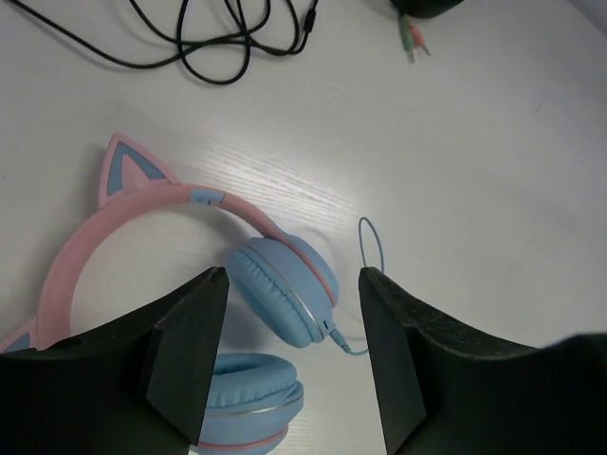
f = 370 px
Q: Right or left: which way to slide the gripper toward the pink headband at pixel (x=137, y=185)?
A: left
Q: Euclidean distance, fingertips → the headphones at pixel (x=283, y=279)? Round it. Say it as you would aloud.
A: four inches
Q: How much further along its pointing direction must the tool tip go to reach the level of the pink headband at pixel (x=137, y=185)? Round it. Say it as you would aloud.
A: four inches
